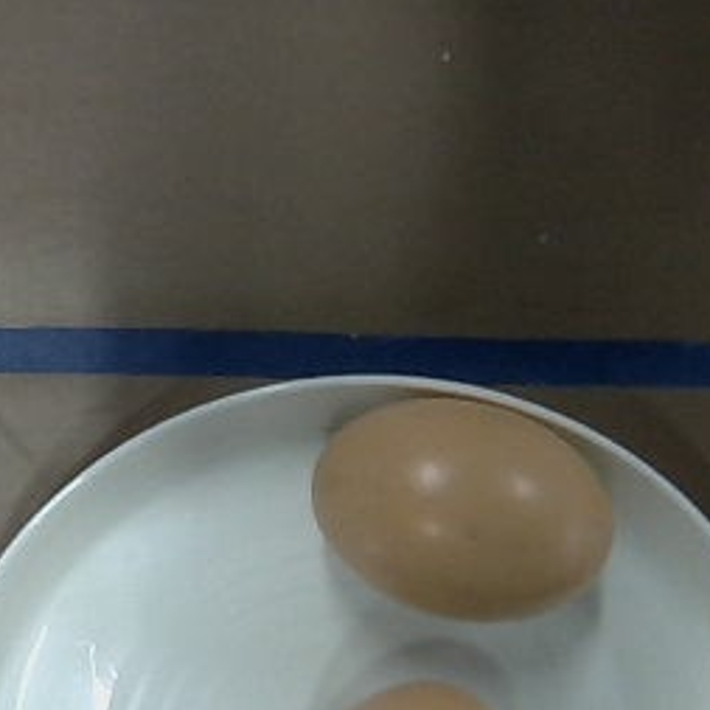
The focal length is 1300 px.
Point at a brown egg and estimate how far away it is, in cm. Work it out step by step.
Position in the image: (458, 506)
Opposite edges: (315, 509), (610, 509)
Span in pixels = 610 - 315 = 295 px
Real span ≈ 5.5 cm
Distance = focal length * real span / span in pixels = 1300 * 5.5 / 295 = 24.2 cm
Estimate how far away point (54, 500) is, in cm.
26.6
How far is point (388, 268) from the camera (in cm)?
26.8
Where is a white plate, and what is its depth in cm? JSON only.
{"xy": [166, 641], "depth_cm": 28.3}
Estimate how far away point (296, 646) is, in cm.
28.3
